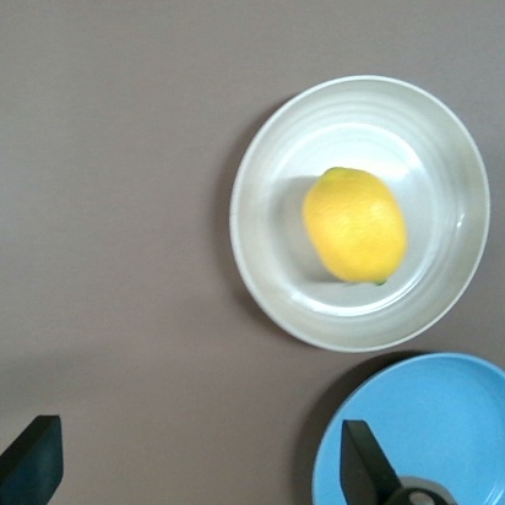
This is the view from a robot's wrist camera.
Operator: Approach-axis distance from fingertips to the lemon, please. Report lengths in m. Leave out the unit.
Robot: 0.143
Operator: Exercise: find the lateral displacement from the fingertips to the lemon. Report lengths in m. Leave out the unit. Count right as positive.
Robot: 0.088
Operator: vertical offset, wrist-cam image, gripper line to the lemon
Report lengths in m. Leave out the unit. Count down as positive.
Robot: -0.076
